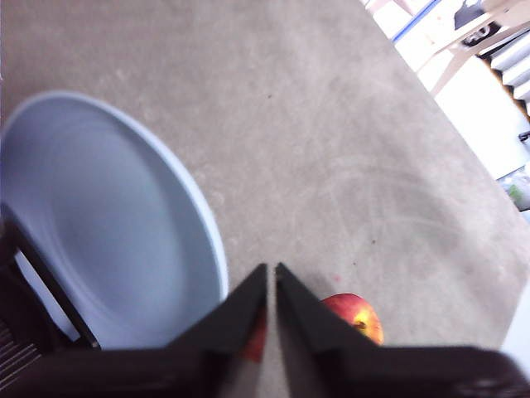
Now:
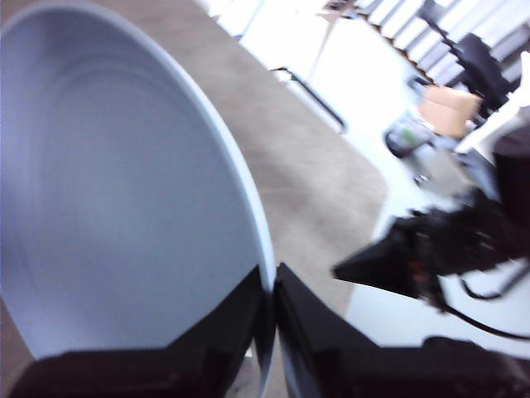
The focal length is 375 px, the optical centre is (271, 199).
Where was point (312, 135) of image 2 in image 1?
[466, 171]
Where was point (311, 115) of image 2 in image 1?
[467, 149]
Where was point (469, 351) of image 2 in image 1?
on the gripper
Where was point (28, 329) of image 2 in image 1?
hidden
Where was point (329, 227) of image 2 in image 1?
[476, 278]
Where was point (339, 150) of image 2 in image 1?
[492, 194]
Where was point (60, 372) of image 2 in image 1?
on the gripper
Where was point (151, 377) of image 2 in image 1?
on the gripper
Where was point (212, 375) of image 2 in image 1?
on the gripper
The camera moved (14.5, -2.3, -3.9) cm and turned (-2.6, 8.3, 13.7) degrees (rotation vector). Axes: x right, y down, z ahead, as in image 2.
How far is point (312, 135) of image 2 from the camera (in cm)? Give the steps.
Same point in image 1: (466, 171)
Lens distortion: small
Without the rotation = (466, 171) rotated by (2.6, -8.3, -13.7) degrees = (390, 119)
Disparity in x = 390 - 312 = 78 px
Pixels from centre = 390 - 271 = 119 px
Depth = (focal length * move right - pixels from centre * move ahead) / disparity = (375 * 14.5 - 119 * (-3.9)) / 78 = (5437.5 - (-464.1)) / 78 = 5901.6 / 78 = 75.7 cm
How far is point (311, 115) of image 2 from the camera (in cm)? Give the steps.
Same point in image 1: (467, 149)
Lens distortion: small
Without the rotation = (467, 149) rotated by (2.6, -8.3, -13.7) degrees = (386, 98)
Disparity in x = 386 - 311 = 75 px
Pixels from centre = 386 - 271 = 115 px
Depth = (focal length * move right - pixels from centre * move ahead) / disparity = (375 * 14.5 - 115 * (-3.9)) / 75 = (5437.5 - (-448.5)) / 75 = 5886 / 75 = 78.5 cm
